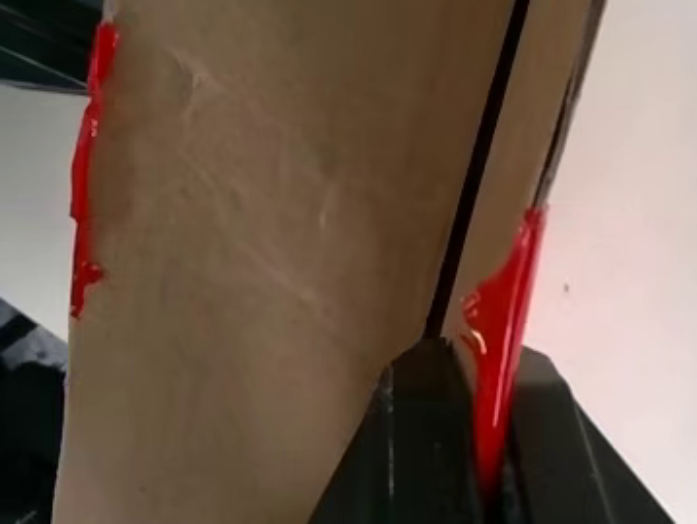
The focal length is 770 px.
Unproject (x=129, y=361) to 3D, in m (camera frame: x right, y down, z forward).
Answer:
(-0.032, 0.015, 0.117)

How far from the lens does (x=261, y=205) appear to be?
11.4 cm

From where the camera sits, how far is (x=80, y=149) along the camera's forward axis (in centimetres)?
11.4

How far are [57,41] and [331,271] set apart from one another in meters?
0.089

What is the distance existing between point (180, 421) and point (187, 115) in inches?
1.78

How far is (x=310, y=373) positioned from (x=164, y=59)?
0.161ft

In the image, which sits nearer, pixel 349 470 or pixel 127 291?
pixel 349 470

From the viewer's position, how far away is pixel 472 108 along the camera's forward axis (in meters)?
0.112

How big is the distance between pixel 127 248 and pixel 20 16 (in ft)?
0.259

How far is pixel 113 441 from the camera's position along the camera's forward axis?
0.118 metres

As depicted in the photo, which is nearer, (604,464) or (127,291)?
(604,464)

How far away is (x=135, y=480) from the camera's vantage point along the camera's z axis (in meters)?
0.118

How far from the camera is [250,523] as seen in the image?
0.380 feet

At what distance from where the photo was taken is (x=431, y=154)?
11.3 centimetres

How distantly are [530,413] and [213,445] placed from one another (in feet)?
0.206

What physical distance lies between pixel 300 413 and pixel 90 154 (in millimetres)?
48

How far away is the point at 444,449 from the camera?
6.6cm

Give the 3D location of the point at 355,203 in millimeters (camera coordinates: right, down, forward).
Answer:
(1, -9, 114)

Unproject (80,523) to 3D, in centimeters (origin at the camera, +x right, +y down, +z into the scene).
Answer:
(-4.1, 4.0, 11.9)

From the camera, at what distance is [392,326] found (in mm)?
114

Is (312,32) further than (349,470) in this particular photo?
Yes
